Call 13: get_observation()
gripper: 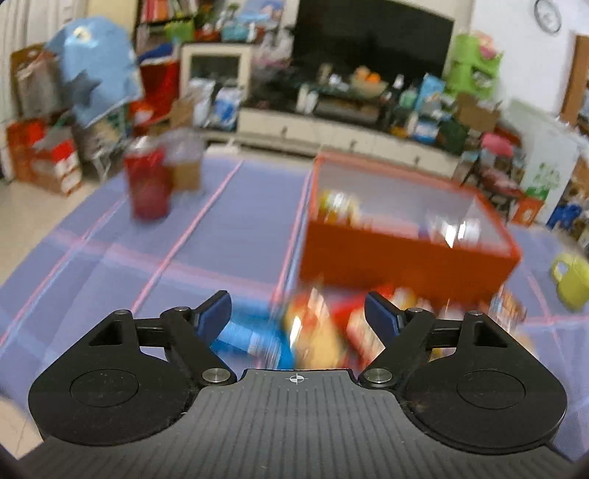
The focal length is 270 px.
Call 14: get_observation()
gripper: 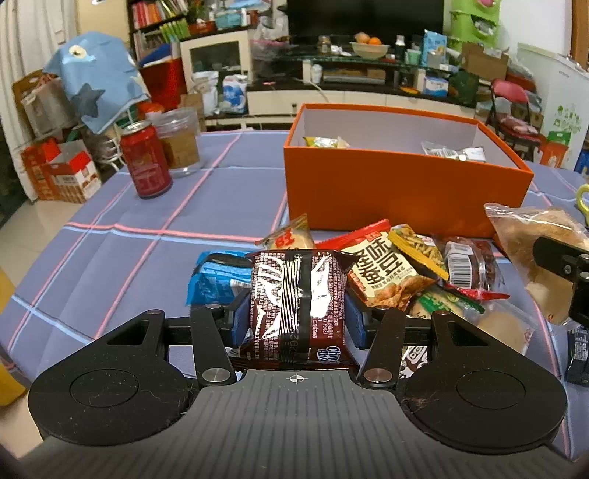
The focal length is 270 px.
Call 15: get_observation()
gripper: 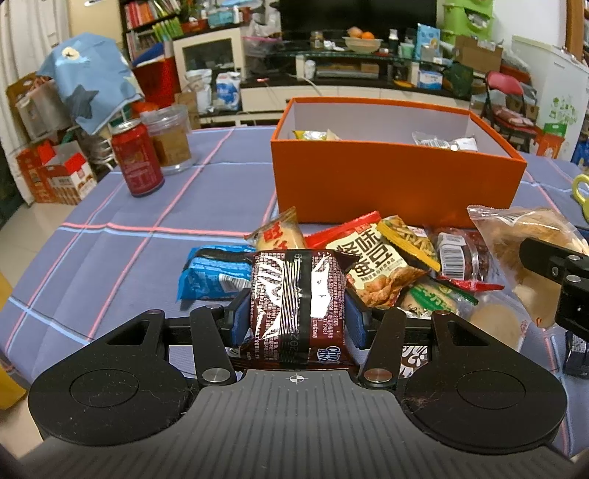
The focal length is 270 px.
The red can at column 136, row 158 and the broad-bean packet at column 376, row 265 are 35 centimetres apart.
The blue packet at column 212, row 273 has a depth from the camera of 23 centimetres.
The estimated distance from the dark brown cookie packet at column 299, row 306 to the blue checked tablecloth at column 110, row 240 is 31 centimetres.
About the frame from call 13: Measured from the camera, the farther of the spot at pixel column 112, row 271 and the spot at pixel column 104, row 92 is the spot at pixel column 104, row 92.
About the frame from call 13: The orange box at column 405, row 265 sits 28 centimetres from the camera.
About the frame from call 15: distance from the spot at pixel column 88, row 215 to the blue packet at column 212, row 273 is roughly 31 centimetres
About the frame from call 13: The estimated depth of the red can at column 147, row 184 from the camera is 33 centimetres.
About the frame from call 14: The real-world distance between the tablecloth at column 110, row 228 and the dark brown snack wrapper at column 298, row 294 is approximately 34 centimetres.
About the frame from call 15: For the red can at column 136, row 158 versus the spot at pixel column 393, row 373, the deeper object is the red can at column 136, row 158.
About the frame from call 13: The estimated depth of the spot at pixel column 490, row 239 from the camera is 34 centimetres.
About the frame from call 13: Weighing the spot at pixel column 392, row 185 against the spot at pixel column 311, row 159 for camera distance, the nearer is the spot at pixel column 392, row 185.
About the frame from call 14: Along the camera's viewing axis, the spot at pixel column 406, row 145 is 39 centimetres out.
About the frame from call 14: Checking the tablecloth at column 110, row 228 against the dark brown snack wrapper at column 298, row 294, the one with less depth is the dark brown snack wrapper.
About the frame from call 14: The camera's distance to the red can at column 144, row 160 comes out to 35 centimetres.
